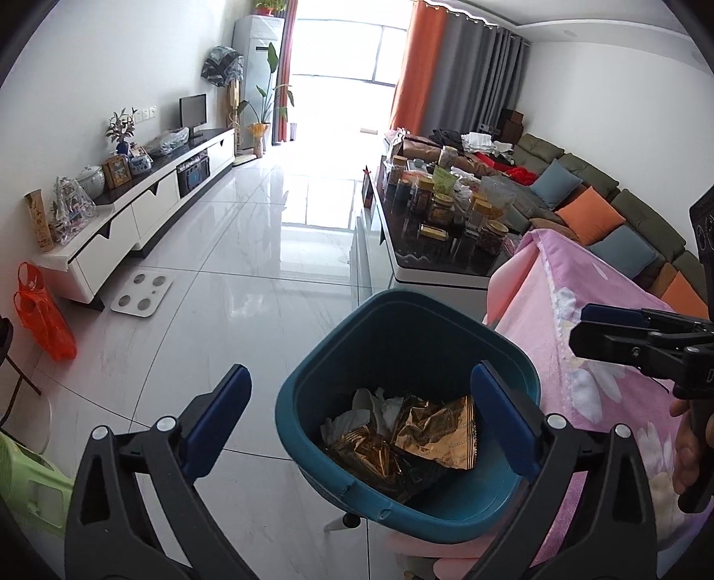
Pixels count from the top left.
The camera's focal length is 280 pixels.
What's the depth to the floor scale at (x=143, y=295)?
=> 98.9cm
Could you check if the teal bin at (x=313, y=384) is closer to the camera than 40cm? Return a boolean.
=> true
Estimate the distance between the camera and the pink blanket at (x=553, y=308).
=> 24.3cm
